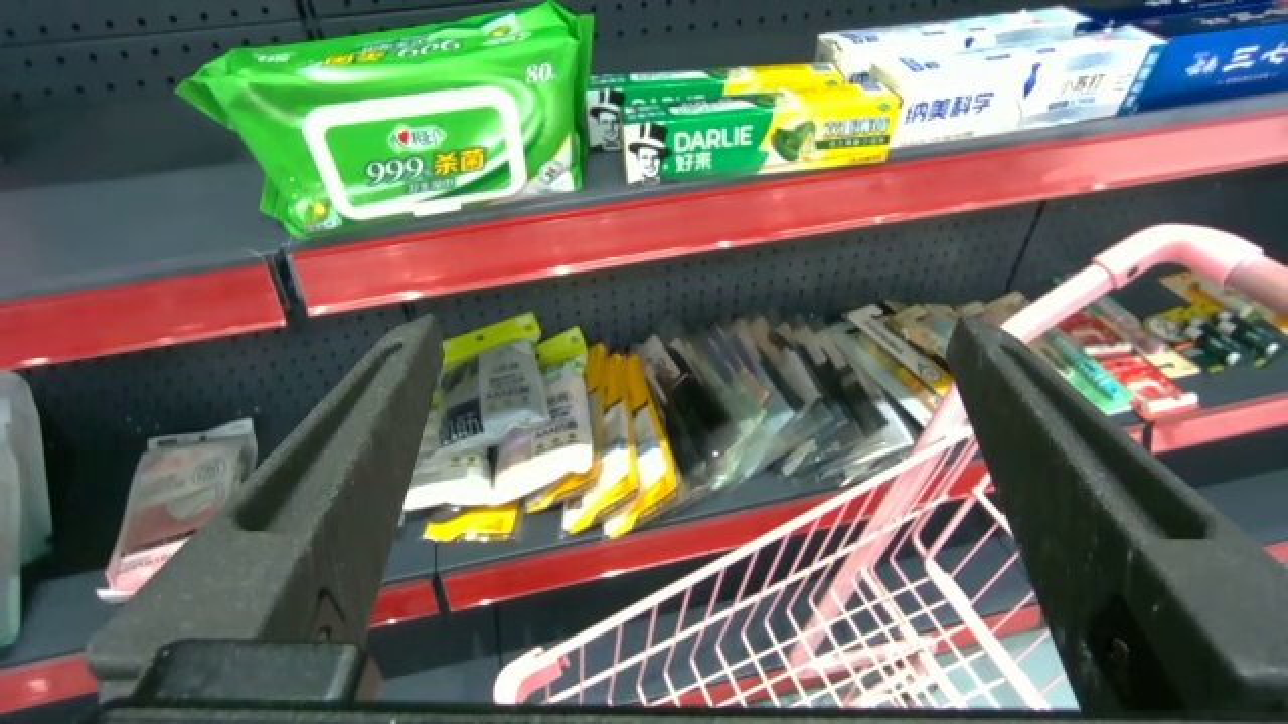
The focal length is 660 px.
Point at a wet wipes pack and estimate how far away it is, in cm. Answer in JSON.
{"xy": [417, 121], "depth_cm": 35.7}
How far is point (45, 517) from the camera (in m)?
0.72
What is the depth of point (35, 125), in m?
0.54
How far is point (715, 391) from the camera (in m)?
0.79
